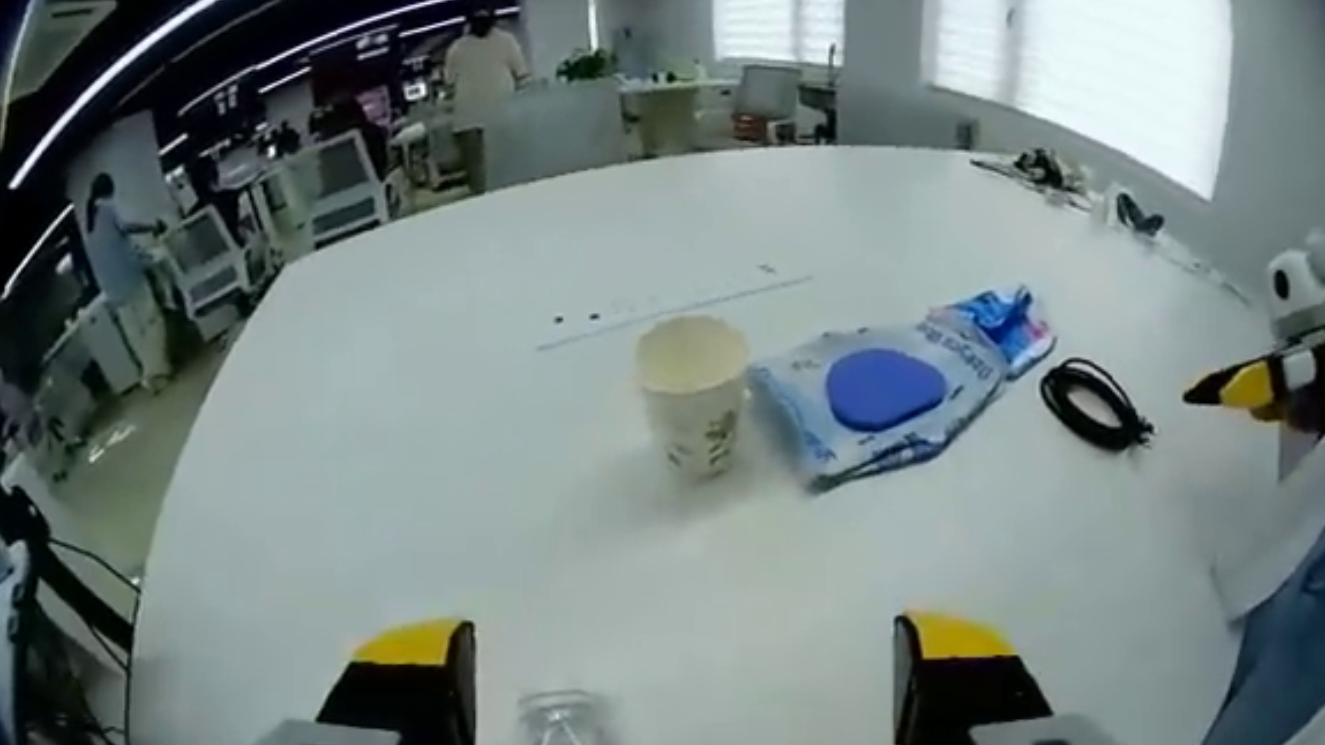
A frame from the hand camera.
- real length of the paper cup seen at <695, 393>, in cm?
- 9.7 centimetres, roughly.
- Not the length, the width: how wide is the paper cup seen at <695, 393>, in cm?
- 5.4 centimetres or so.
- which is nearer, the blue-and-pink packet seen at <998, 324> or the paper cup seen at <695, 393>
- The paper cup is closer.
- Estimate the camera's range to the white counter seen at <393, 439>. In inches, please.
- Estimated at 13.0 inches.
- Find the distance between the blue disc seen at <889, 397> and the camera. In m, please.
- Roughly 0.332 metres from the viewpoint.
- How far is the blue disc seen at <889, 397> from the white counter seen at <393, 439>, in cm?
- Best guess: 37.8 centimetres.
